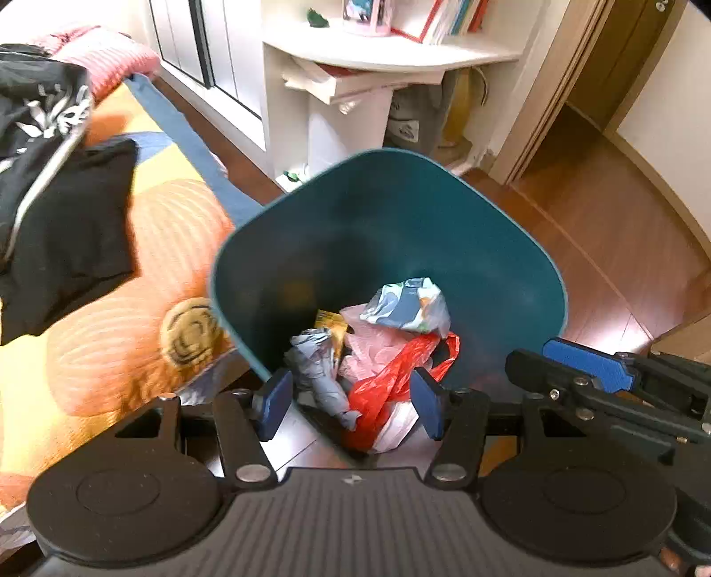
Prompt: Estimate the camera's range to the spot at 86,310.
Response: Around 0.234 m

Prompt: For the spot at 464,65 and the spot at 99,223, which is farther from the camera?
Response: The spot at 464,65

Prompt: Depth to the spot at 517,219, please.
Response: Around 0.851 m

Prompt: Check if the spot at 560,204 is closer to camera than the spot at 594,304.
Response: Nope

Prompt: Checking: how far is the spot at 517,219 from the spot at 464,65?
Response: Around 0.504 m

